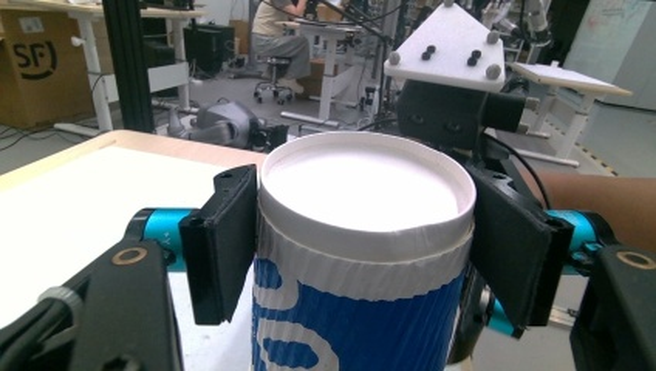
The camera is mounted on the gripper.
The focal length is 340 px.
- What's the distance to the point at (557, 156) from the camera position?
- 273.7 cm
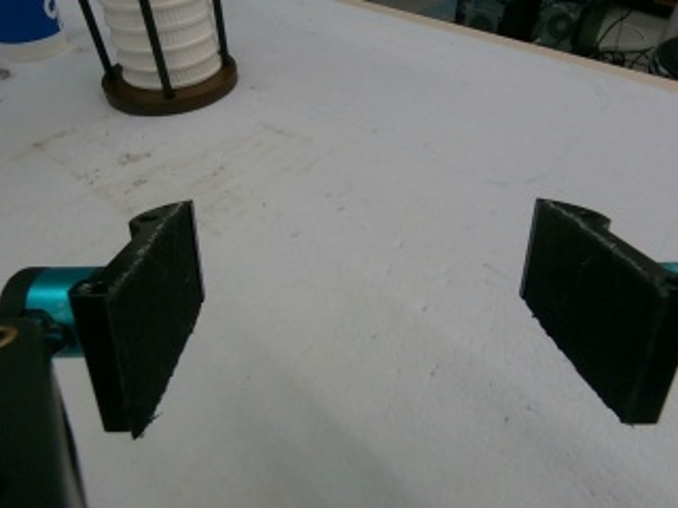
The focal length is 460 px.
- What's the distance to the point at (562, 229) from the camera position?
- 9.7 cm
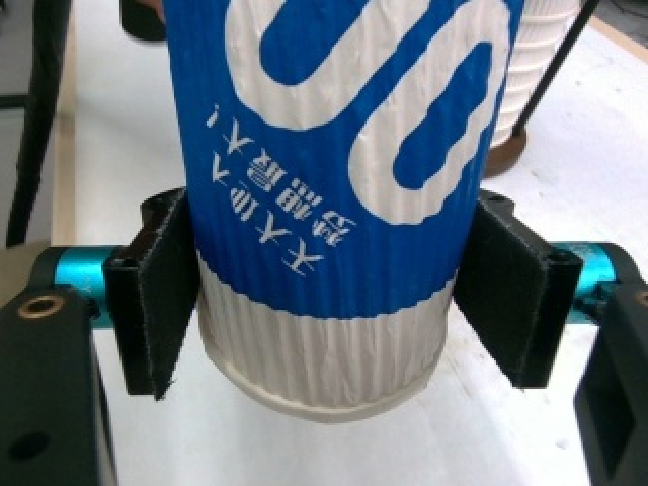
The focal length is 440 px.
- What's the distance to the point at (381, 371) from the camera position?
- 9.2 cm
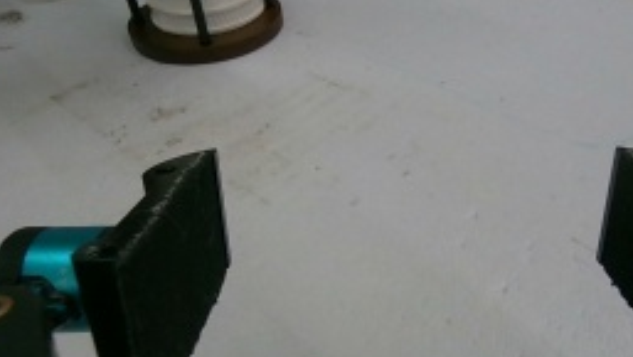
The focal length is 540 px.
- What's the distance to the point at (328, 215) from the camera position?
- 24.5 cm
